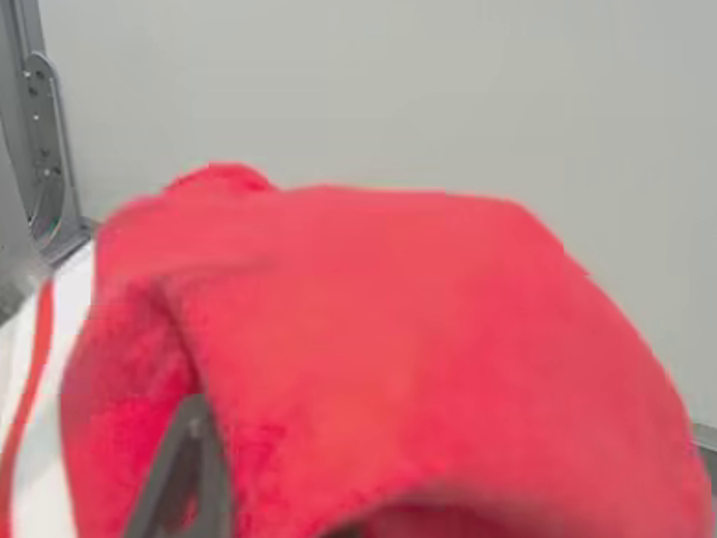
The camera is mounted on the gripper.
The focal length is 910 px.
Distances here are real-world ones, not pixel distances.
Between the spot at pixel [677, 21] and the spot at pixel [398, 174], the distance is 205 millimetres.
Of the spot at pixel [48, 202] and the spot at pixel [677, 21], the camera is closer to the spot at pixel [677, 21].
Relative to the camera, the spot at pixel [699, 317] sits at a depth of 627 millimetres.
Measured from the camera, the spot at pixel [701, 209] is 591 millimetres away.
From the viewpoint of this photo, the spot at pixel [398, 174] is 671 millimetres away.
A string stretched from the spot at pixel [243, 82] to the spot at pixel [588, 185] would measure 259 millimetres.
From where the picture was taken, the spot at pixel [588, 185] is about 615 millimetres away.
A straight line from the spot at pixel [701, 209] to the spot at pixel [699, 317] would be 77 millimetres long.
